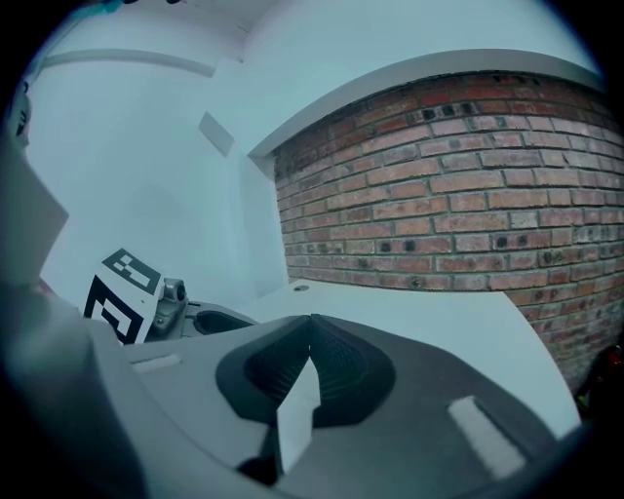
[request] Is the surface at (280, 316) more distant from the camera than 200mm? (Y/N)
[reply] Y
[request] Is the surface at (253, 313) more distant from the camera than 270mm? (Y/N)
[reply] Y
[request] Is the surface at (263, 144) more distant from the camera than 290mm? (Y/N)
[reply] Y
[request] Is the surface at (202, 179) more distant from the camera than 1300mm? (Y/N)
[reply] N
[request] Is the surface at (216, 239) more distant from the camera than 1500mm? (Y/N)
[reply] N
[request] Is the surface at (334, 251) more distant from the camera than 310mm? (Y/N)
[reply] Y
